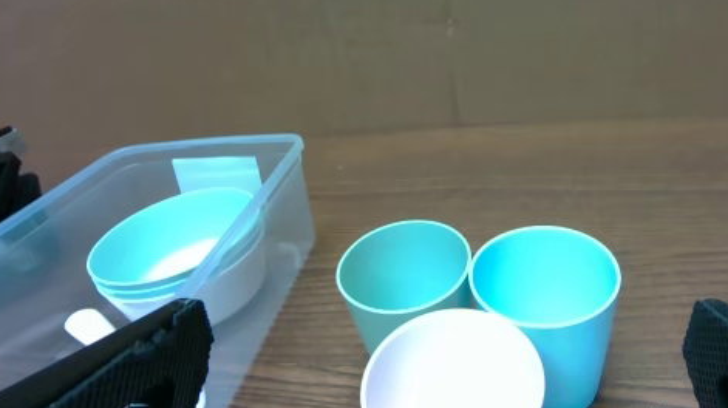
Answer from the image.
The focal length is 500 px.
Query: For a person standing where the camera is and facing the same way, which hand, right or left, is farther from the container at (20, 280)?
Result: right
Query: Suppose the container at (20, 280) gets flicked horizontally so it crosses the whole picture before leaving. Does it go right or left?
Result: right
